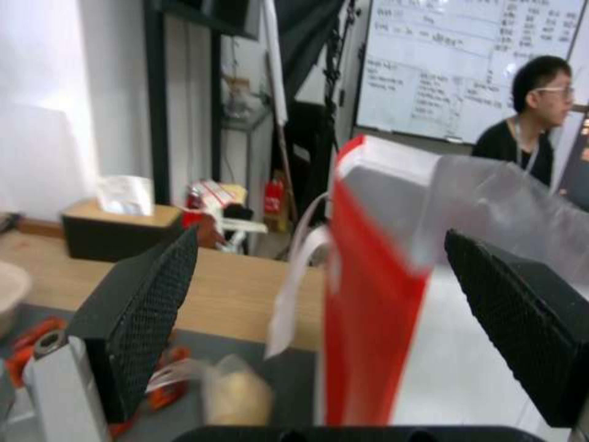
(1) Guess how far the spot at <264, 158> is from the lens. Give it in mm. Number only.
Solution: 2485
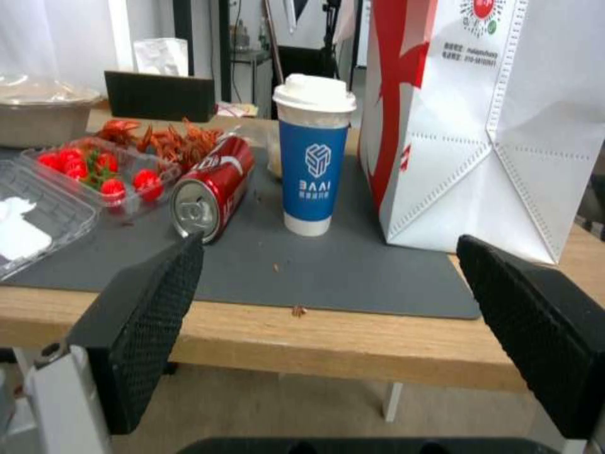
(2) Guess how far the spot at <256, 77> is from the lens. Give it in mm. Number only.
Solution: 1909
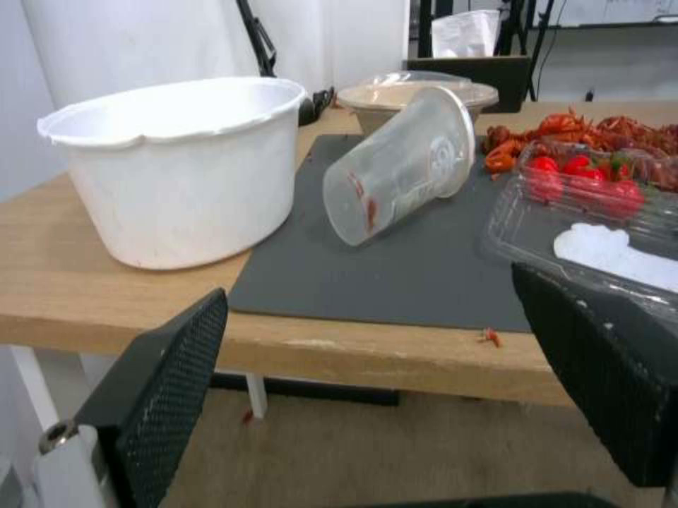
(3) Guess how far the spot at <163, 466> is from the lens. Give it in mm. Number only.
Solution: 79
